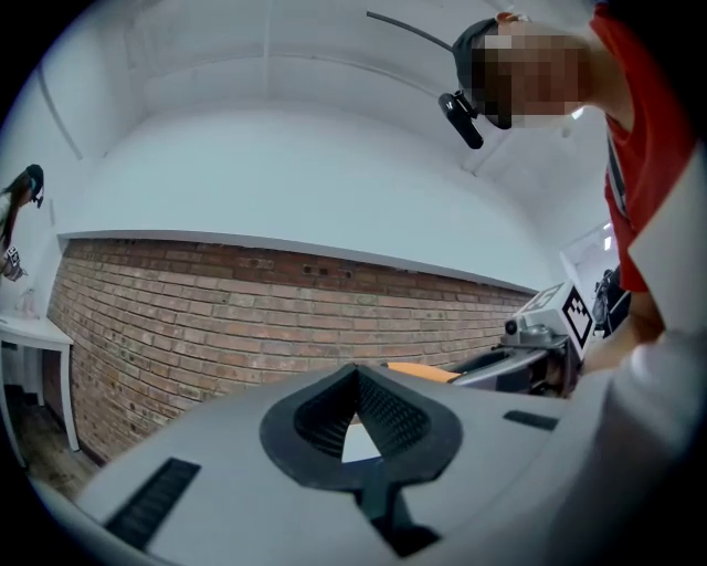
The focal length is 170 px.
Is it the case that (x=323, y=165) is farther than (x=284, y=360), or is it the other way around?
(x=323, y=165)

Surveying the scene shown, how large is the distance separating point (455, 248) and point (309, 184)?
0.906 m

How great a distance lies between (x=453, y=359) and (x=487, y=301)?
1.914 ft

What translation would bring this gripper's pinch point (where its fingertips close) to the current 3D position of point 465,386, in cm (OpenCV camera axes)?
(8.7, 3.5, 0.4)

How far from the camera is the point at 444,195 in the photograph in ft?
3.642

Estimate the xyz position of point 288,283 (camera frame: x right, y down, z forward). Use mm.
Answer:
(-285, 4, 703)

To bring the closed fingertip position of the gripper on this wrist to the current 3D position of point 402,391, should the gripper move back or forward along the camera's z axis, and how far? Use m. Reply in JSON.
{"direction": "back", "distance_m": 0.039}

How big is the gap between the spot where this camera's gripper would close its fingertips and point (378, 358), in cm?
67.1

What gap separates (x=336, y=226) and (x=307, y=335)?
48.5cm

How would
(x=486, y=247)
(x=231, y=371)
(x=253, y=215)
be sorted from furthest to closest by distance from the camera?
(x=486, y=247) > (x=253, y=215) > (x=231, y=371)

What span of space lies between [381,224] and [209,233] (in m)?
0.778

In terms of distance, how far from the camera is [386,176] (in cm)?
96.0

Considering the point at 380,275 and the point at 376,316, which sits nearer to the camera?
the point at 376,316

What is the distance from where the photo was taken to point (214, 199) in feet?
1.916

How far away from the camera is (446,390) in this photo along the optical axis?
0.210 feet

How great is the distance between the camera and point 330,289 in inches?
29.58

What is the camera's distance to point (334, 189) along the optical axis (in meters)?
0.787

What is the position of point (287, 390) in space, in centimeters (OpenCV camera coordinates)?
(-3.3, 5.4, 7.2)

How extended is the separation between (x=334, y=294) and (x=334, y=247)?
0.701 ft

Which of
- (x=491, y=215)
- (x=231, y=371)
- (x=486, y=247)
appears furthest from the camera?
(x=491, y=215)

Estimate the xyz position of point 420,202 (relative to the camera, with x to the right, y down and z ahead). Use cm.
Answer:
(42.4, -51.1, 96.6)

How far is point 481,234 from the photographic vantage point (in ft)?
3.572

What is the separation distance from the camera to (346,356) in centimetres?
67.2

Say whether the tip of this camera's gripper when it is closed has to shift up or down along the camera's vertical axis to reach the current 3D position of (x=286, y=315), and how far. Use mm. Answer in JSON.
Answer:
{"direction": "down", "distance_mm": 84}

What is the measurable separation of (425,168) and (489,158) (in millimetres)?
1012

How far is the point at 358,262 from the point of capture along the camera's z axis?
2.746 ft
